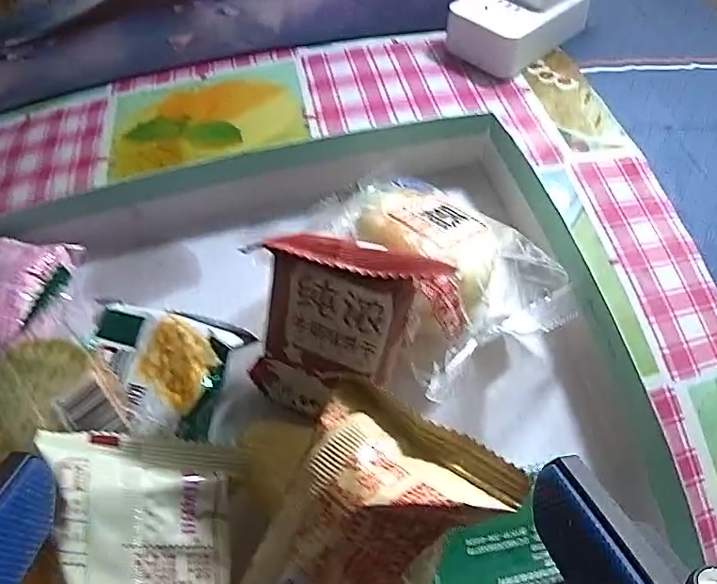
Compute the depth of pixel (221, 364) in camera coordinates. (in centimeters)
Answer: Its depth is about 19.9 cm.
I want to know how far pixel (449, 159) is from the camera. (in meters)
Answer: Roughly 0.270 m.
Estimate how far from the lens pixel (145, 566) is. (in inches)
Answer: Close to 5.4 in.
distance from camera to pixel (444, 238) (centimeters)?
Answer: It's 18.9 cm away.
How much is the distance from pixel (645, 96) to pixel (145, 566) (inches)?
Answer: Best guess: 13.9 in.
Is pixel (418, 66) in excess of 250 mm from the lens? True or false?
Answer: true
